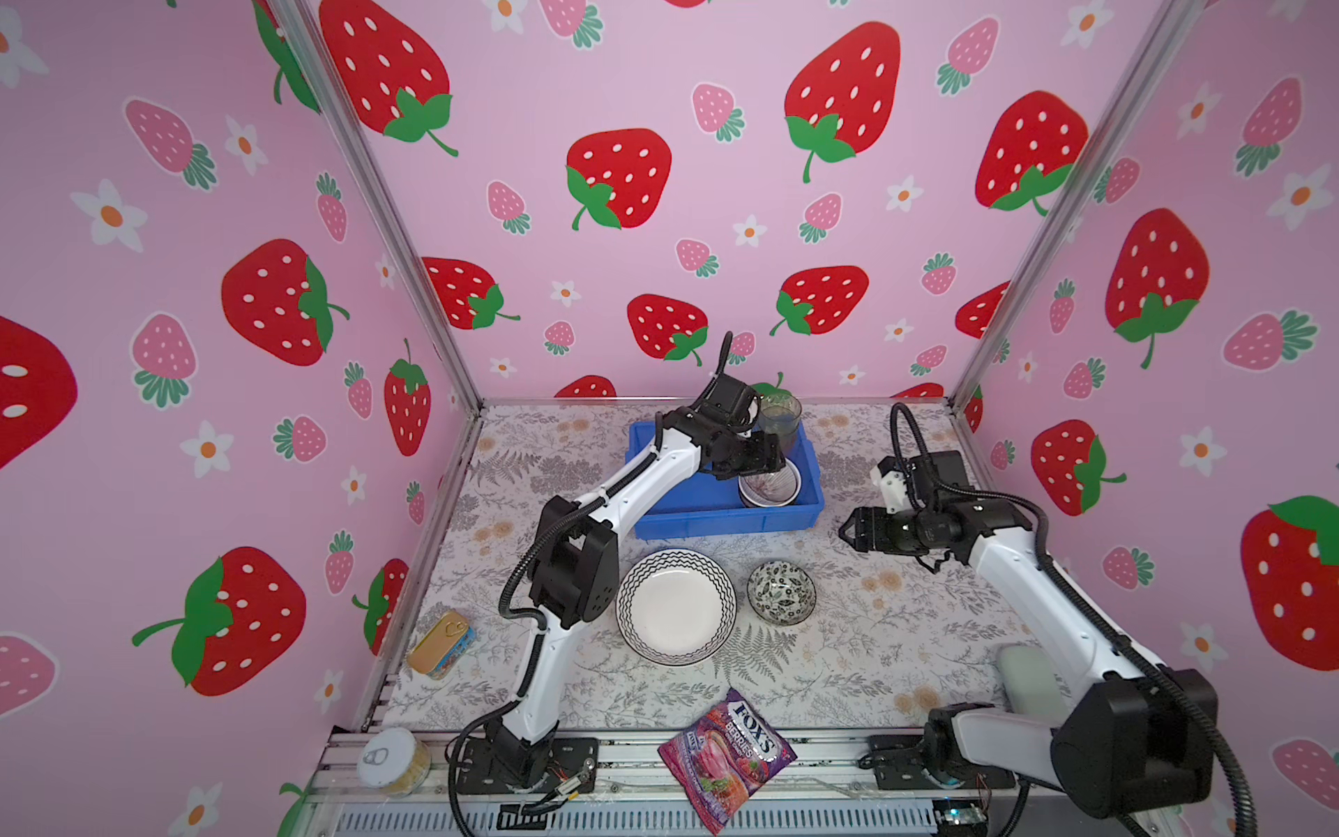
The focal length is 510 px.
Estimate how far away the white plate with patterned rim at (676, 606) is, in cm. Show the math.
Real size: about 20.1 cm
Endpoints: (676, 547), (676, 665)
Size in pixels = 665 - 547 = 118 px
Distance = focal length * real size / size in pixels = 510 * 20.1 / 118 = 86.9 cm
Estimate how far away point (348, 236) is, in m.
0.821
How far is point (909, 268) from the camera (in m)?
1.018
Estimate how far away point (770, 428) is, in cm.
100.0
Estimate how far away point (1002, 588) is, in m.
0.543
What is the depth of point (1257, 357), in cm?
60.5
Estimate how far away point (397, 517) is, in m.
0.993
